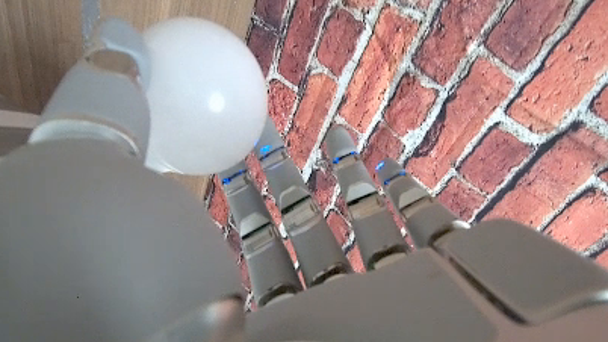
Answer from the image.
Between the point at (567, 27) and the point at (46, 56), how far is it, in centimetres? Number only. 55.3
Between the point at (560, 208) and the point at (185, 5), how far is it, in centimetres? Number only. 54.9
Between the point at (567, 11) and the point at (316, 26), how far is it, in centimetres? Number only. 31.7
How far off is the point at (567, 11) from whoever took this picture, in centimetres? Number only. 36.7
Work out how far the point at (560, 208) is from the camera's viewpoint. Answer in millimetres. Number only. 428
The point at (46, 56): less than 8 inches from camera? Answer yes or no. No.
